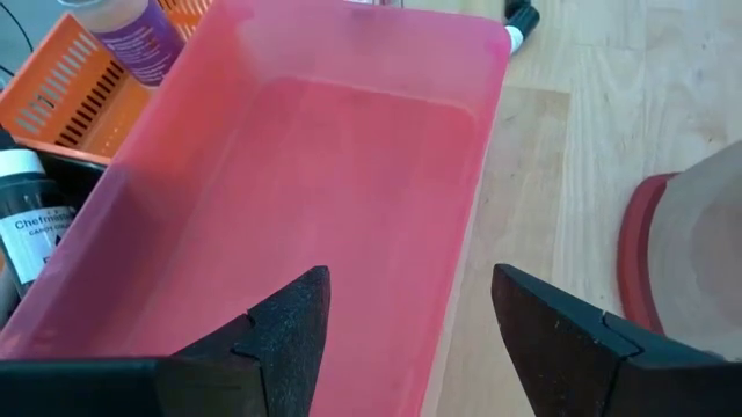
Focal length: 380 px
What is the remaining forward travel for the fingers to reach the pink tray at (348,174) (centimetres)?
14.9 cm
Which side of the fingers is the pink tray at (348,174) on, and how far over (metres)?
Left 0.028 m
